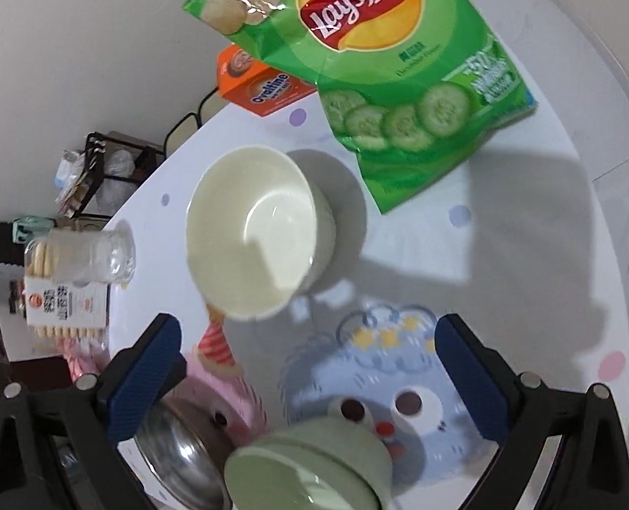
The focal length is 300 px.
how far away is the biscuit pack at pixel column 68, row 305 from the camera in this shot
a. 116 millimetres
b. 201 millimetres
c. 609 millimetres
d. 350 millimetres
d. 350 millimetres

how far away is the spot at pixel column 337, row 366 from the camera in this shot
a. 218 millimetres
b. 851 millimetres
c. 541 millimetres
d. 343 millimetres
a. 218 millimetres

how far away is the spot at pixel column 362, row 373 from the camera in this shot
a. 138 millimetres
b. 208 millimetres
b. 208 millimetres

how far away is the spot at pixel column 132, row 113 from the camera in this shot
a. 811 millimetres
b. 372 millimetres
a. 811 millimetres

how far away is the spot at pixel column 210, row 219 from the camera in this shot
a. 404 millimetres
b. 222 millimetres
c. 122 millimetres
b. 222 millimetres

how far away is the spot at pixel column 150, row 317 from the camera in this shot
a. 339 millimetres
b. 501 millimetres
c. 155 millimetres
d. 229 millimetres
a. 339 millimetres

